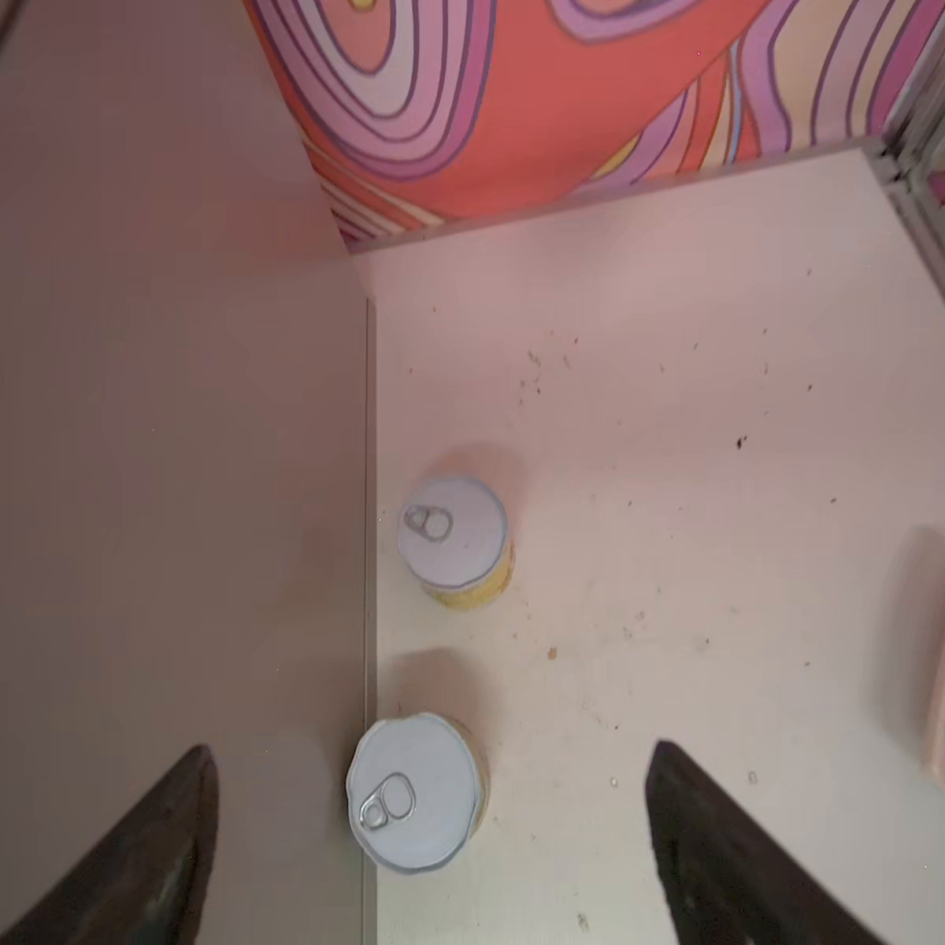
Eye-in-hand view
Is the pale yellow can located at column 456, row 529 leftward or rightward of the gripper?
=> right
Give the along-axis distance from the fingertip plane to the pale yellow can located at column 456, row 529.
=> 23 cm
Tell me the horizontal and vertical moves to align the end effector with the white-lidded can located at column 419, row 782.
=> right 0 cm and down 19 cm
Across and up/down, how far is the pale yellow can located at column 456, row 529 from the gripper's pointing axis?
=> right 3 cm and down 10 cm
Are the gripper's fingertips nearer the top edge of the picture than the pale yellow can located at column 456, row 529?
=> no
